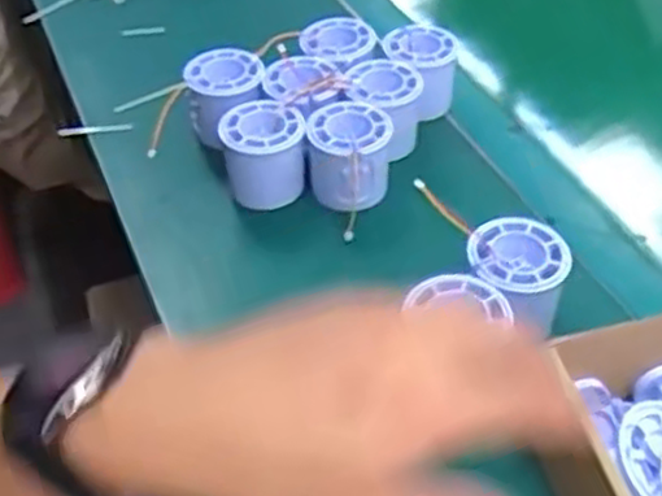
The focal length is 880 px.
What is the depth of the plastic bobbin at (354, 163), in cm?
58.8
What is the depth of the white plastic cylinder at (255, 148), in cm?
59.2
